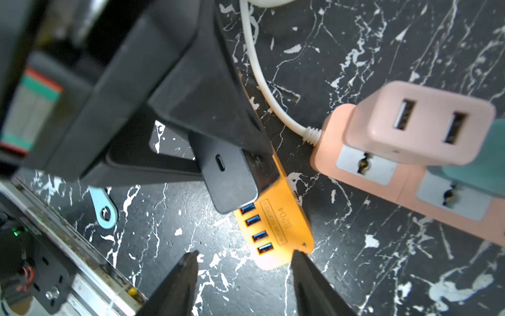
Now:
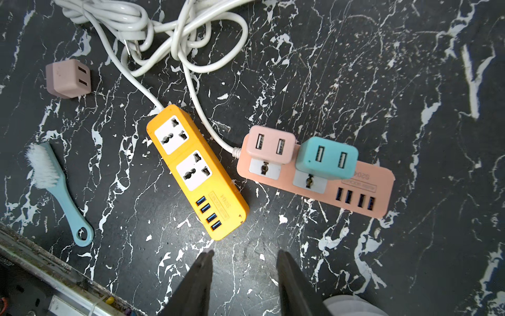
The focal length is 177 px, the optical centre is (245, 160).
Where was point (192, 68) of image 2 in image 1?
[253, 1]
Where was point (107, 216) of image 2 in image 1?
[132, 198]
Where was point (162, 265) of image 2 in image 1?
hidden
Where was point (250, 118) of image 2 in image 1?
[334, 84]
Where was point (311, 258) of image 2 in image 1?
[413, 308]
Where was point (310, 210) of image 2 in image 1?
[422, 236]
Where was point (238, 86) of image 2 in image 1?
[319, 33]
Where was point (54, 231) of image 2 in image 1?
[78, 205]
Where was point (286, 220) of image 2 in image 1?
[376, 244]
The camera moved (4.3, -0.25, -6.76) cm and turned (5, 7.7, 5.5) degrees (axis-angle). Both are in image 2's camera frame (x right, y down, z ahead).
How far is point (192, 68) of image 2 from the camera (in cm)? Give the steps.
In image 1: (253, 1)
Lens distortion: small, but non-square pixels can throw off triangulation
Estimated depth ≈ 22.1 cm
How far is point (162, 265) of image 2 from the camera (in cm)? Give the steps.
In image 1: hidden, so can't triangulate
Estimated depth ≈ 23.7 cm
